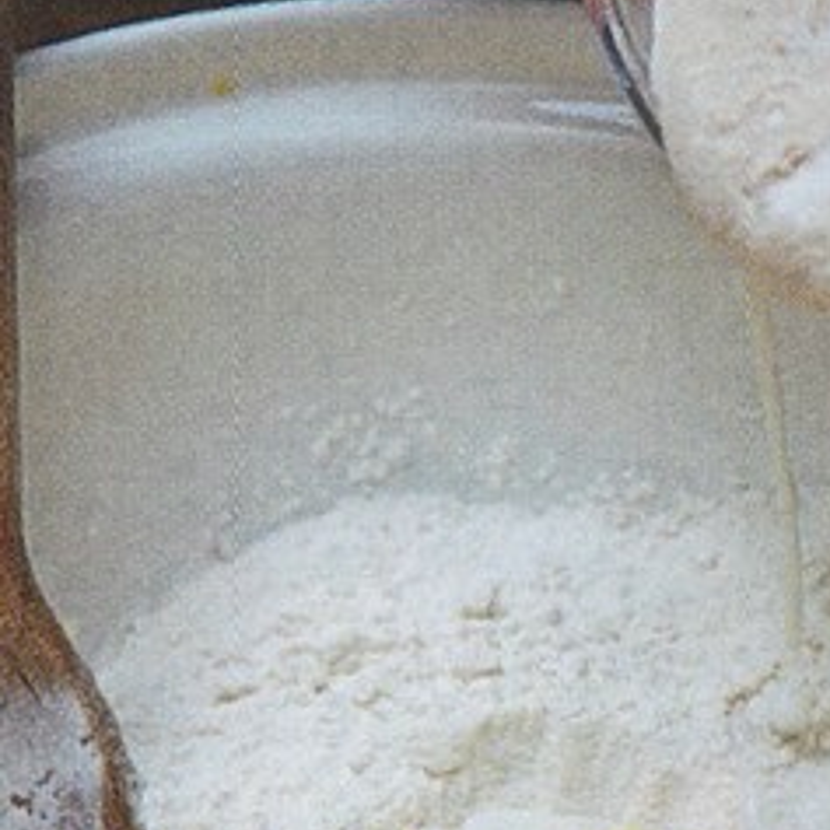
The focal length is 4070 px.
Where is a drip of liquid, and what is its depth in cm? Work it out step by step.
Pixel: (779, 453)
Edges: (751, 278), (800, 646)
Apparent span = sqrt((800 - 751)**2 + (646 - 278)**2) = 371 px
Physical span ~ 6.4 cm
Depth = focal length * physical span / apparent span = 4070 * 6.4 / 371 = 70.2 cm
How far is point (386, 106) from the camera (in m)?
0.75
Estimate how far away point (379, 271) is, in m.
0.76
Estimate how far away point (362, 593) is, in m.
0.75
